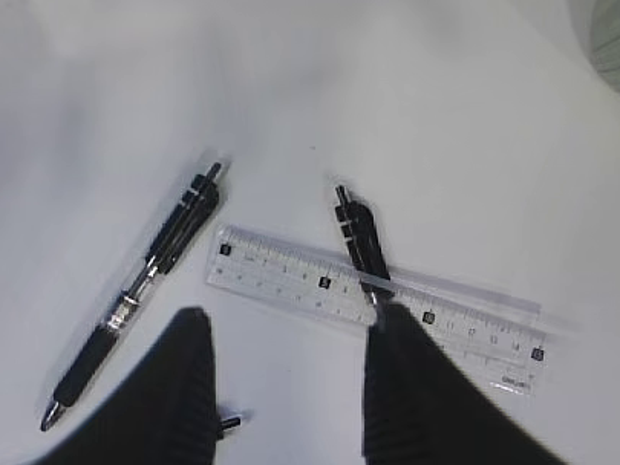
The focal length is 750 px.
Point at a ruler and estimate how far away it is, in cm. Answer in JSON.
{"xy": [490, 332], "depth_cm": 35.3}
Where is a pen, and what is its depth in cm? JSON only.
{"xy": [201, 198], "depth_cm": 35.1}
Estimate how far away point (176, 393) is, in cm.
8.8
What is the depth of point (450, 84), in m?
0.360
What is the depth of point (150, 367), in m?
0.095
